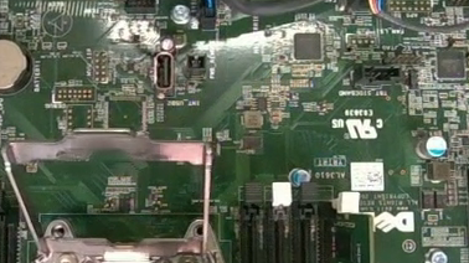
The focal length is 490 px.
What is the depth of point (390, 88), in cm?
19.8
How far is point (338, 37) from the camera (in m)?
0.200
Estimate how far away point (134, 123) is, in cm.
19.8
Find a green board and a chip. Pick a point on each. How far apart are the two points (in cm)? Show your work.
Green board: pixel (323, 91), depth ≈ 19.8 cm
Chip: pixel (451, 60), depth ≈ 19.8 cm
Offset across the image ≈ 5.4 cm
Depth offset = 19.8 − 19.8 = 0.0 cm
Straight-line distance = √(offset across the image² + depth offset²) = √(5.4² + 0.0²) = 5.4 cm
